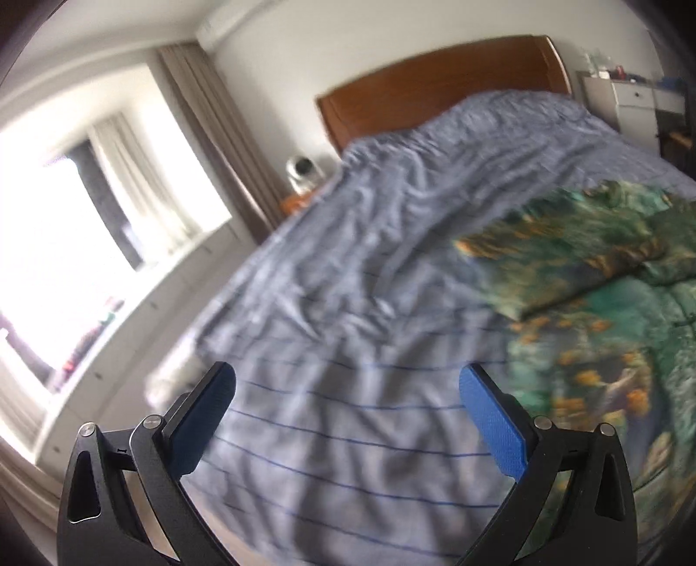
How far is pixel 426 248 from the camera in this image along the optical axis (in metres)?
0.46

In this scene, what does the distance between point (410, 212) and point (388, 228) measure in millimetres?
80

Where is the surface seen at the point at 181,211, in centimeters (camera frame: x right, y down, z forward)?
(-145.8, -67.1, 198.9)

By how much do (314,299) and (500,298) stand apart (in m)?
0.31

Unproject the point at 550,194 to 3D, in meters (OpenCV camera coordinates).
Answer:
(0.383, -0.175, 0.377)

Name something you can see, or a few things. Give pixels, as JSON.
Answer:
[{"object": "jacket", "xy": [601, 313]}, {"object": "window ledge", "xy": [143, 304]}]

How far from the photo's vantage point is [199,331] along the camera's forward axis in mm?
559

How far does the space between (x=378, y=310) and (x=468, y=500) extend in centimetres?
27.9

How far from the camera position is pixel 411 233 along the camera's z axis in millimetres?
495

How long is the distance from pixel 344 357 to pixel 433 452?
0.17 m

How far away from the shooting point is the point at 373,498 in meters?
0.18

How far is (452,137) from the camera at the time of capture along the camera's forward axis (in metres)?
1.15

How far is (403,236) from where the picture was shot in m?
0.50

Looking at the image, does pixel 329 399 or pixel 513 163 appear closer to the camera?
pixel 329 399

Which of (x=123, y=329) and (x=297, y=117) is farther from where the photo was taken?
(x=297, y=117)

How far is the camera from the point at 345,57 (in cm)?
138.7

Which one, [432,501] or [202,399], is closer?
[202,399]

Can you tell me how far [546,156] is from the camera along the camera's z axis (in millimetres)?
595
